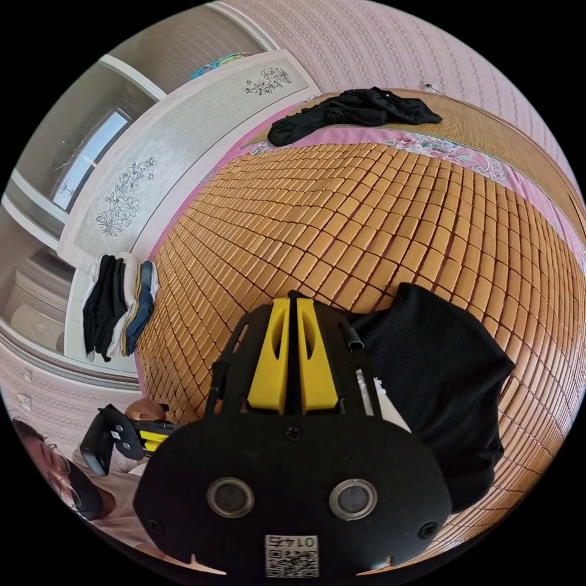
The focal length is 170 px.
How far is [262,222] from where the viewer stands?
31.1 cm

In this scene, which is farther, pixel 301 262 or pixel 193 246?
pixel 193 246

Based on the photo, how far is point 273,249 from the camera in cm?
26.6

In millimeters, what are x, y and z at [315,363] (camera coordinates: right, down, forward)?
(9, 28, 72)

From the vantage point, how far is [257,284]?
257 mm

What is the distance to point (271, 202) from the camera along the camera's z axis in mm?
325

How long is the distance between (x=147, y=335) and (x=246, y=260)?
439 mm

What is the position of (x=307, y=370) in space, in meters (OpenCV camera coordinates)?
(0.005, 0.030, 0.069)

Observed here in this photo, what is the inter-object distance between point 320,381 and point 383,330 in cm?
12.2

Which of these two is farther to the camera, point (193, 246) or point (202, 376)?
point (193, 246)

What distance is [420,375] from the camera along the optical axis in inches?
5.19

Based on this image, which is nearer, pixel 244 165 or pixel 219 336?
pixel 219 336

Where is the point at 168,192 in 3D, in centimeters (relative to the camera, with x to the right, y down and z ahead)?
(-61.3, -51.8, 60.1)

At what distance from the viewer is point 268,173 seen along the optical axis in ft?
1.290

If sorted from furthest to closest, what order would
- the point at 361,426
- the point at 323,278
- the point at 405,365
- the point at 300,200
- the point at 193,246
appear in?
the point at 193,246 > the point at 300,200 > the point at 323,278 > the point at 405,365 > the point at 361,426

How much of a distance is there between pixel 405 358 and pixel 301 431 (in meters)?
0.148

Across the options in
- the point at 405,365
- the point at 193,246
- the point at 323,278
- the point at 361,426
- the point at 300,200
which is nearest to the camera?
the point at 361,426

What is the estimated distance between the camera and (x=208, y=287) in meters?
0.320

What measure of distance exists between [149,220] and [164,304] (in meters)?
0.563

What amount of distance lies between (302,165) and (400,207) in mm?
268

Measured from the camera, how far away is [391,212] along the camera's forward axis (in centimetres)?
20.3

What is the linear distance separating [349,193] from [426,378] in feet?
0.907

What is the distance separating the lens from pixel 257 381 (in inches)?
2.54
